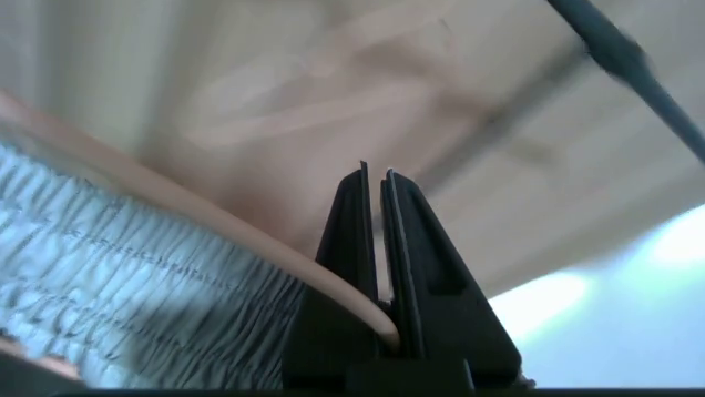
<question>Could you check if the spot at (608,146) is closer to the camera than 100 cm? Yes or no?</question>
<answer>Yes</answer>
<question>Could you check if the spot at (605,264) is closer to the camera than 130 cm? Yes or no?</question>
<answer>Yes</answer>
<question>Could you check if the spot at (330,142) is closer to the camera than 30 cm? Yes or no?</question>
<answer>No</answer>
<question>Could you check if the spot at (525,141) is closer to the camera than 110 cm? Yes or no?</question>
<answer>Yes</answer>
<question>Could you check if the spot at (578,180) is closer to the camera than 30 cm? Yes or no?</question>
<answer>No</answer>
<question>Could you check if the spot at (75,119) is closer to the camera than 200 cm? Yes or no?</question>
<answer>Yes</answer>
